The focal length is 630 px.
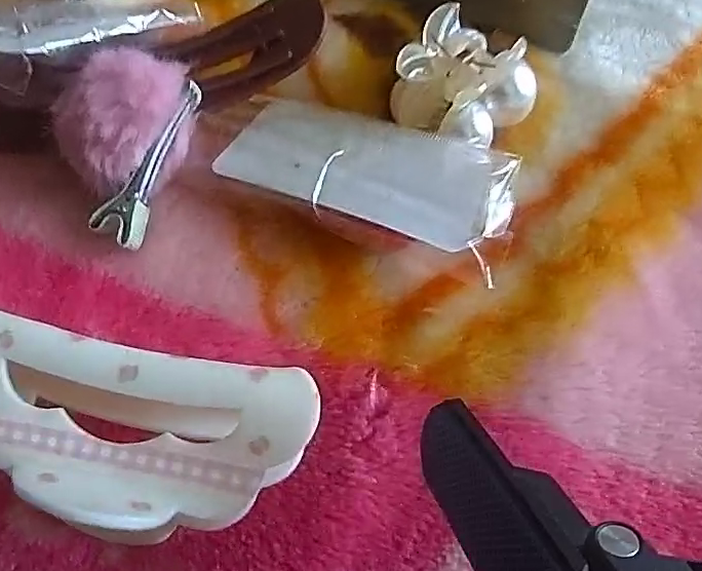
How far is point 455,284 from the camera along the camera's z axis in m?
0.165

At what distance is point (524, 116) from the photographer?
0.189 m

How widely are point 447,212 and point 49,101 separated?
103 mm

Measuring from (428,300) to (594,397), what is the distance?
5.1 cm

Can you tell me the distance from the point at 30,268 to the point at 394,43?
14.0 centimetres

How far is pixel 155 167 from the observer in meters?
0.153

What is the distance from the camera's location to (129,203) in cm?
14.8

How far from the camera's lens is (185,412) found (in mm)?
114

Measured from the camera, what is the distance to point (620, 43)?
0.768 feet

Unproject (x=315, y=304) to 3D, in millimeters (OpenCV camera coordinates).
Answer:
(-9, 5, 158)

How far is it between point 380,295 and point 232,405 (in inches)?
2.32

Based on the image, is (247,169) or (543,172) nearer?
(247,169)

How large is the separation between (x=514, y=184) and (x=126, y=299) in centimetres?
11.6

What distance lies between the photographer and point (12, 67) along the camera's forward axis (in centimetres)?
13.4

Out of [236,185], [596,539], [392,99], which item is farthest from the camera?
[392,99]

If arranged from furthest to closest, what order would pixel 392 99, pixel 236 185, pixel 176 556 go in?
pixel 392 99 → pixel 236 185 → pixel 176 556

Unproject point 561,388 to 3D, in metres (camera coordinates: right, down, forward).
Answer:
(0.054, 0.026, 0.151)

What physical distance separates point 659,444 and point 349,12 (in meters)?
0.171

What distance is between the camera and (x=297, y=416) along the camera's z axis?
0.114 m

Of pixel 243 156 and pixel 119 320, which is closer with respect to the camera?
pixel 119 320

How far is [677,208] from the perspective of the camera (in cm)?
18.6

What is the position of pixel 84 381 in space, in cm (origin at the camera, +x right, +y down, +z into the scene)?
(-5.0, 1.9, 11.1)

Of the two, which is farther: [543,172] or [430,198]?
[543,172]
